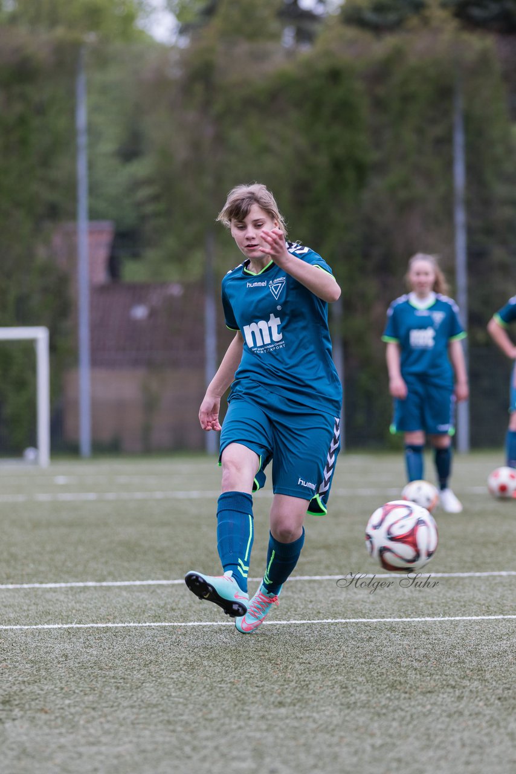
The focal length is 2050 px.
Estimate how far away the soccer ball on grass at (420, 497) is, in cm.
1537.5
